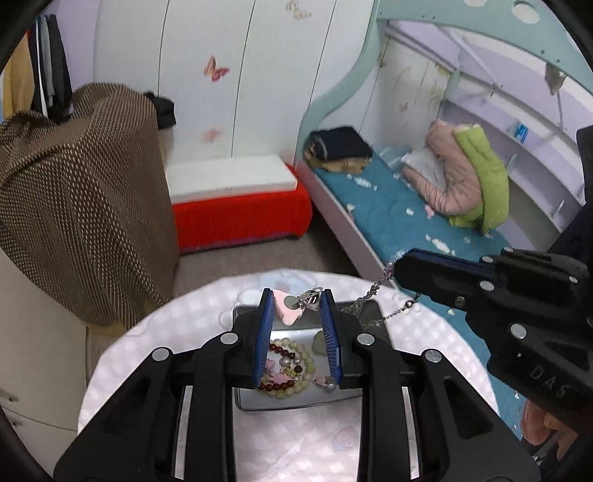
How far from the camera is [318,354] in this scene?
0.232m

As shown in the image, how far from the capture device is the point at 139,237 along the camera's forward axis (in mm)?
496

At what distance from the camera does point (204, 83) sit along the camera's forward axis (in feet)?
2.681

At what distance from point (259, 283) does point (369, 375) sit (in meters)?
0.237

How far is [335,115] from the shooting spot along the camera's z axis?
1.178 m

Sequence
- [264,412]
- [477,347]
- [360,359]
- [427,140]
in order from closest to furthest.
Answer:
[360,359], [264,412], [477,347], [427,140]

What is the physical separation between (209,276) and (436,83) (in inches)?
78.02

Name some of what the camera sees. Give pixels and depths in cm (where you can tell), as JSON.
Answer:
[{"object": "open grey metal box", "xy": [296, 402], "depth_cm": 18.9}, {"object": "pink checked cloth", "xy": [281, 441]}, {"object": "metal clasp", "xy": [312, 299], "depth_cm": 13.4}, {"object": "teal cover", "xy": [404, 215], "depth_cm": 97.9}]

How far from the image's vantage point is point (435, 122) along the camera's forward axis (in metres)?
1.042

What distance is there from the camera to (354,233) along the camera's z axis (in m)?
0.899

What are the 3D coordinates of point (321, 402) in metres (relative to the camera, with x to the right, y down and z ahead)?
(0.026, 0.171, 0.192)

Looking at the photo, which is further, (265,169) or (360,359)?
(265,169)

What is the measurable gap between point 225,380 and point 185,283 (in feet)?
3.565

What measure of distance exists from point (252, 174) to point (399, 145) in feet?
3.759

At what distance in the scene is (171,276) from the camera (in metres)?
0.801

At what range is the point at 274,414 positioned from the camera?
0.177 meters

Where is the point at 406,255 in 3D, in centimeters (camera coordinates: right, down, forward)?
(5.4, 0.8, 10.4)

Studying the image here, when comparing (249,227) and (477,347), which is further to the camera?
(249,227)
